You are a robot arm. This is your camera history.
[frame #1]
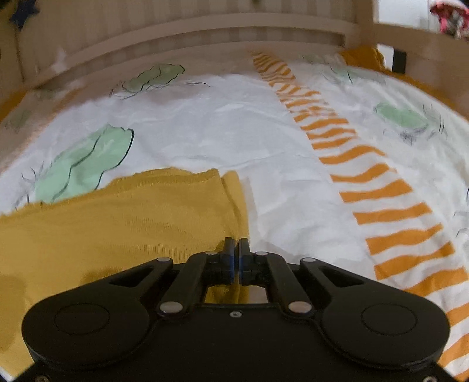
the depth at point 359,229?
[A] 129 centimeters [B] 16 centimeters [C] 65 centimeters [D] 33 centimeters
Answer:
B
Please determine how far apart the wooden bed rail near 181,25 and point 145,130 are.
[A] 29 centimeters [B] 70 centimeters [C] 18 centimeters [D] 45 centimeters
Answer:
B
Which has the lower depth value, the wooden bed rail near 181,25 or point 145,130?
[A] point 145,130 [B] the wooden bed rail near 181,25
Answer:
A
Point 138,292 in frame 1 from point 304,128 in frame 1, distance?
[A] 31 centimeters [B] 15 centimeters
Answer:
A
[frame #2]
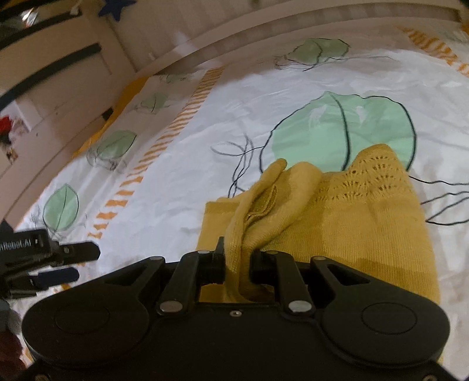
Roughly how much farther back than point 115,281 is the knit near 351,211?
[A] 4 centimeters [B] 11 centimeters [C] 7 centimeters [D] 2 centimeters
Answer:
C
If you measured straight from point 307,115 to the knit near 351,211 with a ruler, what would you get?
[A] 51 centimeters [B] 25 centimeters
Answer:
B
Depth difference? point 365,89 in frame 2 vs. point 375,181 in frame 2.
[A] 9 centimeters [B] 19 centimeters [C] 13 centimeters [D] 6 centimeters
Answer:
B
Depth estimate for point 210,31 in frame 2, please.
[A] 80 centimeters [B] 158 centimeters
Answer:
A
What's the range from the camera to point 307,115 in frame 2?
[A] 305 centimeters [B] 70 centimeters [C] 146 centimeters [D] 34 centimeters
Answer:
D
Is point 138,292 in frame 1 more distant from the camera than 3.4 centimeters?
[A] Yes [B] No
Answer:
A
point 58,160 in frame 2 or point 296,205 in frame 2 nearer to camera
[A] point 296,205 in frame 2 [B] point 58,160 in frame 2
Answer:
A
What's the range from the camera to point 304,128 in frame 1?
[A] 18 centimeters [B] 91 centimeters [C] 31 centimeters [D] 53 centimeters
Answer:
C
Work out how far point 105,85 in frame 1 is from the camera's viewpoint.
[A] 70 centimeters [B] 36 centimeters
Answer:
A
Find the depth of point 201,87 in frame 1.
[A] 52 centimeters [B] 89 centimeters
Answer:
A
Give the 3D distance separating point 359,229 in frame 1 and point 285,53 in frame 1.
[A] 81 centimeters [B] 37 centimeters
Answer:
A
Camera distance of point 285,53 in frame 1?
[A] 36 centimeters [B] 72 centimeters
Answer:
B
